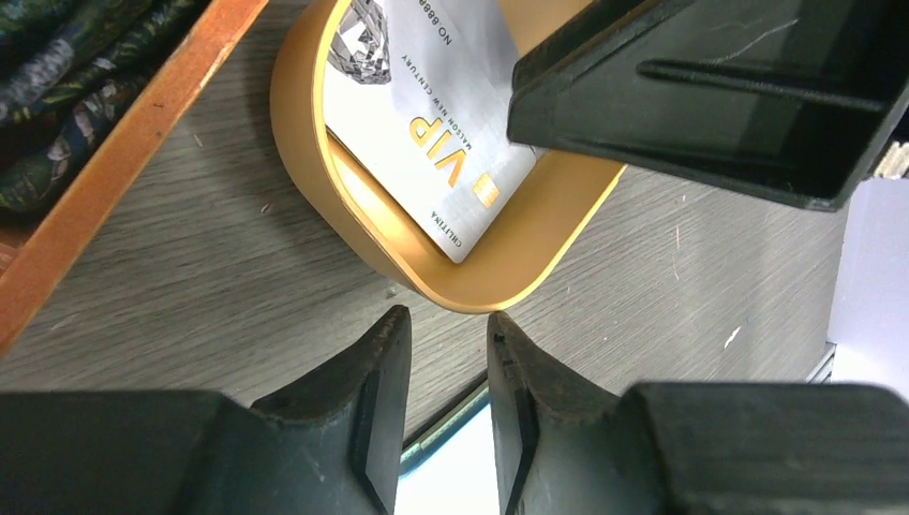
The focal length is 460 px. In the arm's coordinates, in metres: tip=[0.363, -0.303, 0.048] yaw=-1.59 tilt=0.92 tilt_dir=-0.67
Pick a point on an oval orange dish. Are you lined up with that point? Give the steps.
Oval orange dish: at (355, 215)
Where the gripper would land if lowered vertically: (399, 297)
Error right in the image: about -0.039 m
Error up in the image: about 0.036 m
Image right, in the arm's axes = (cos(yaw), sin(yaw)) = (cos(-1.59), sin(-1.59)) = (-0.019, -1.000)
Image up, in the arm's axes = (-sin(yaw), cos(yaw)) = (1.000, -0.019)
Move = error right * image right + error up * image up = -0.039 * (-0.019, -1.000) + 0.036 * (1.000, -0.019) = (0.037, 0.038) m
Target = tip + move = (0.363, -0.303) + (0.037, 0.038) = (0.400, -0.265) m
Distance to move = sqrt(0.037^2 + 0.038^2) = 0.053 m
Lined up (within 0.02 m)? 0.053 >= 0.02, so no
